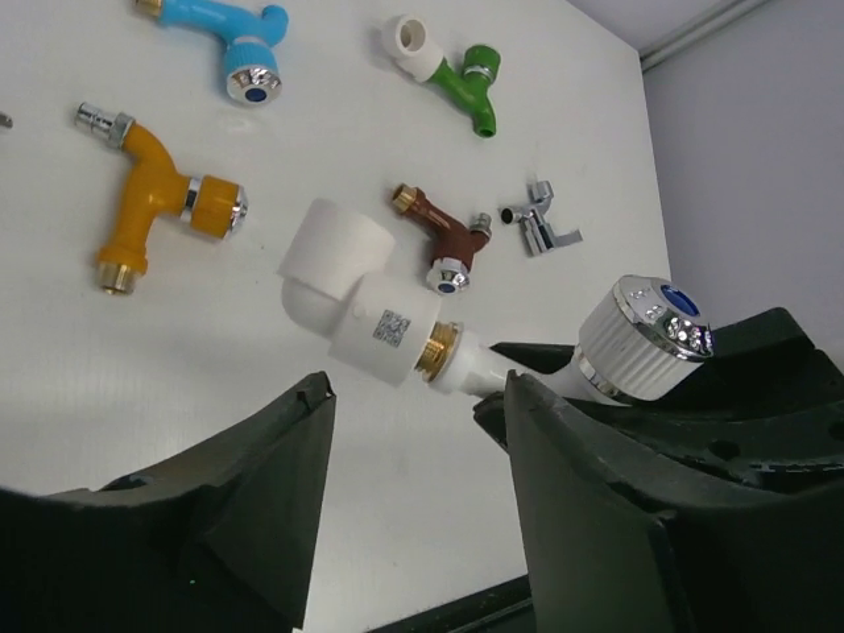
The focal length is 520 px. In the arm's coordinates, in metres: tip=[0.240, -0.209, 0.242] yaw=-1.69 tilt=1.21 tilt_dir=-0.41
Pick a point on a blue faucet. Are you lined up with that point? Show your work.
Blue faucet: at (251, 36)
Where the gripper would land if lowered straight down: (202, 417)
Offset right in the picture ≈ -0.002 m
Offset up in the picture ≈ 0.266 m
Picture right, in the arm's axes = (cos(yaw), sin(yaw)) = (cos(-1.69), sin(-1.69)) = (-0.119, -0.993)
Picture up, in the arm's axes = (-sin(yaw), cos(yaw)) = (0.993, -0.119)
Move = offset right × picture right + offset up × picture up = -0.002 × (-0.119, -0.993) + 0.266 × (0.993, -0.119) = (0.264, -0.030) m
Target = tip + move = (0.240, -0.209) + (0.264, -0.030) = (0.504, -0.239) m
Length of the move = √(0.264² + (-0.030)²) = 0.266 m
Lined up (within 0.02 m)? 0.266 ≥ 0.02, so no
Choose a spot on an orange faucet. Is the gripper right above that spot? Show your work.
Orange faucet: at (209, 203)
Where the gripper would land if lowered straight down: (202, 417)
Offset right in the picture ≈ -0.018 m
Offset up in the picture ≈ 0.130 m
Picture right, in the arm's axes = (cos(yaw), sin(yaw)) = (cos(-1.69), sin(-1.69)) = (-0.119, -0.993)
Picture up, in the arm's axes = (-sin(yaw), cos(yaw)) = (0.993, -0.119)
Move = offset right × picture right + offset up × picture up = -0.018 × (-0.119, -0.993) + 0.130 × (0.993, -0.119) = (0.131, 0.002) m
Target = tip + move = (0.240, -0.209) + (0.131, 0.002) = (0.371, -0.207) m
Length of the move = √(0.131² + 0.002²) = 0.131 m
Lined up (within 0.02 m)? 0.131 ≥ 0.02, so no
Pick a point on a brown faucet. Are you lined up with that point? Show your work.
Brown faucet: at (458, 240)
Where the gripper would land if lowered straight down: (202, 417)
Offset right in the picture ≈ 0.194 m
Offset up in the picture ≈ 0.159 m
Picture right, in the arm's axes = (cos(yaw), sin(yaw)) = (cos(-1.69), sin(-1.69)) = (-0.119, -0.993)
Picture up, in the arm's axes = (-sin(yaw), cos(yaw)) = (0.993, -0.119)
Move = offset right × picture right + offset up × picture up = 0.194 × (-0.119, -0.993) + 0.159 × (0.993, -0.119) = (0.135, -0.212) m
Target = tip + move = (0.240, -0.209) + (0.135, -0.212) = (0.375, -0.421) m
Length of the move = √(0.135² + (-0.212)²) = 0.251 m
Lined up (within 0.02 m)? 0.251 ≥ 0.02, so no
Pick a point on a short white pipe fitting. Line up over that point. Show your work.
Short white pipe fitting: at (405, 38)
Where the gripper would land if lowered straight down: (202, 417)
Offset right in the picture ≈ 0.133 m
Offset up in the picture ≈ 0.336 m
Picture right, in the arm's axes = (cos(yaw), sin(yaw)) = (cos(-1.69), sin(-1.69)) = (-0.119, -0.993)
Picture up, in the arm's axes = (-sin(yaw), cos(yaw)) = (0.993, -0.119)
Move = offset right × picture right + offset up × picture up = 0.133 × (-0.119, -0.993) + 0.336 × (0.993, -0.119) = (0.318, -0.172) m
Target = tip + move = (0.240, -0.209) + (0.318, -0.172) = (0.558, -0.381) m
Length of the move = √(0.318² + (-0.172)²) = 0.362 m
Already lined up (within 0.02 m)? 0.362 ≥ 0.02, so no
